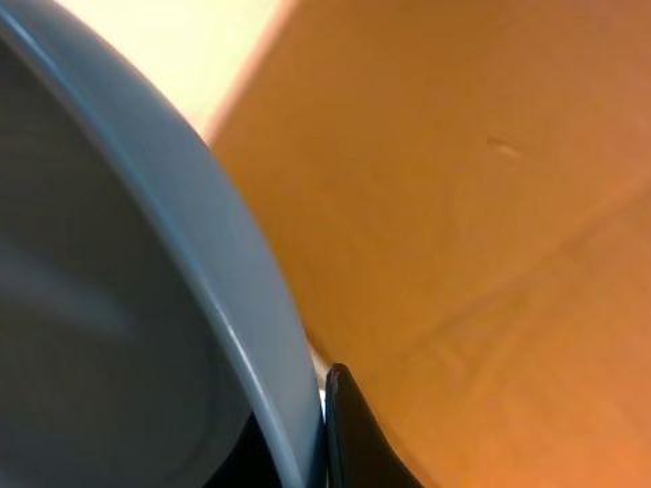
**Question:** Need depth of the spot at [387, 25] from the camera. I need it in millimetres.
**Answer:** Around 470 mm.

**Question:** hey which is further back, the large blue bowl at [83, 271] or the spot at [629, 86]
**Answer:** The spot at [629, 86] lies farther out.

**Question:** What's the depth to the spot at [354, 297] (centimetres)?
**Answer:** It's about 59.1 cm away.

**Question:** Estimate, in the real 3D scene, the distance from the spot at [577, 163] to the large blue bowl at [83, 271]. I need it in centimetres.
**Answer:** Roughly 44.0 cm in a straight line.

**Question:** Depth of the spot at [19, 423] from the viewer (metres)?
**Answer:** About 0.136 m.

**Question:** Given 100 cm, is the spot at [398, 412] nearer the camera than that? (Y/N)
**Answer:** Y

